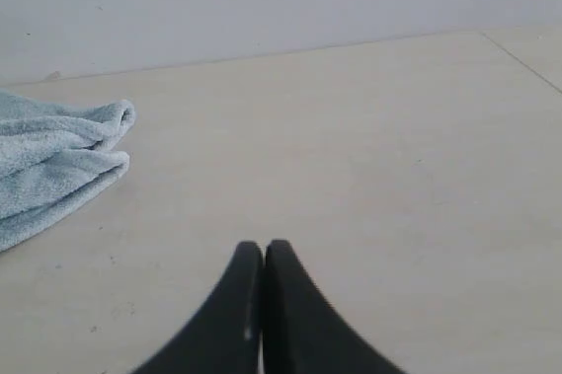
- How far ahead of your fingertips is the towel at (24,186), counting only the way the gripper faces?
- 307 millimetres
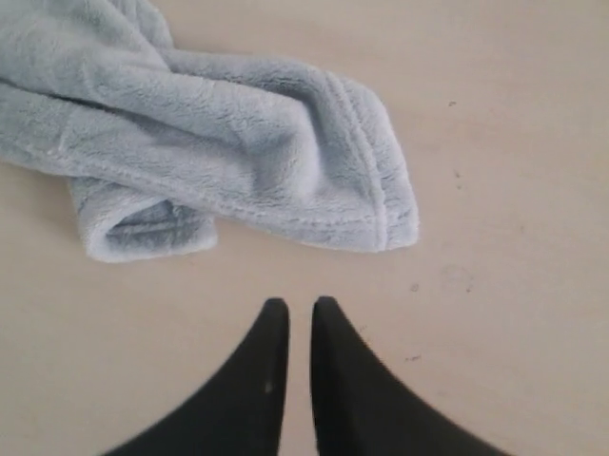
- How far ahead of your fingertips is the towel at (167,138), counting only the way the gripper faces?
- 149 millimetres
